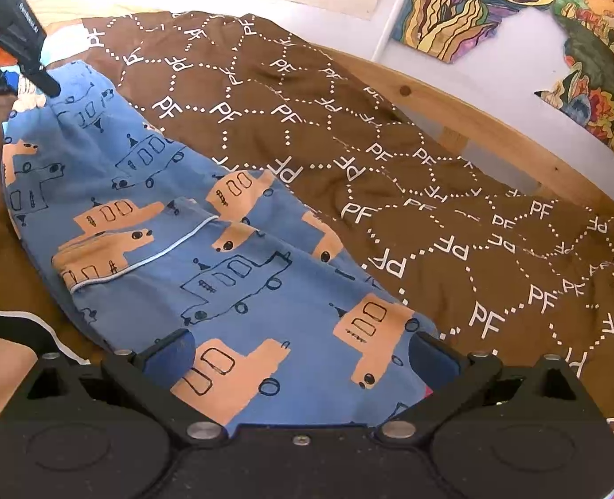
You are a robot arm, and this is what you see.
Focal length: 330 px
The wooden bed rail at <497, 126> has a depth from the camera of 45 cm.
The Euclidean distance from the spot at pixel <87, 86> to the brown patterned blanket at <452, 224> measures 41 cm.
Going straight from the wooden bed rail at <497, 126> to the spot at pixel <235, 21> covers 45 cm.
